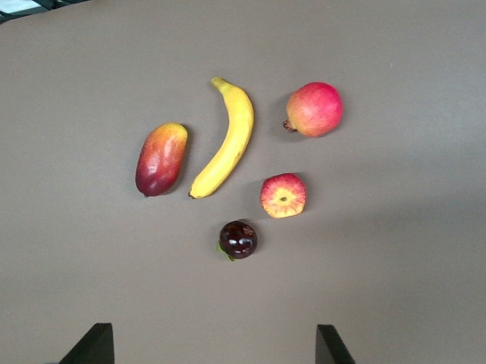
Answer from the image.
In the gripper's camera frame, the direction toward the banana at x=227, y=138 is up.
Measured along the approach axis, the fingertips are short of the apple at x=283, y=195 by 33.8 centimeters.
For the jaws to point directly at the apple at x=283, y=195, the camera frame direction is up.
Seen from the camera, the banana at x=227, y=138 lies at a depth of 52.3 centimeters.
The side-to-side move that centers the gripper on the apple at x=283, y=195 is 7.8 centimeters to the right.
